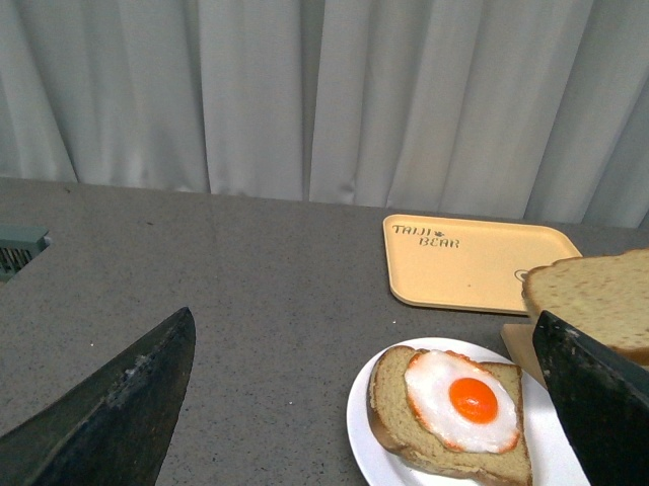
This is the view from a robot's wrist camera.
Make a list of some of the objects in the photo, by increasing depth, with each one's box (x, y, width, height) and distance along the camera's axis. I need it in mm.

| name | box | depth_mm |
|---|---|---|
| fried egg | [405, 350, 115, 103] | 328 |
| yellow cutting board | [383, 215, 198, 100] | 607 |
| gray curtain | [0, 0, 649, 227] | 629 |

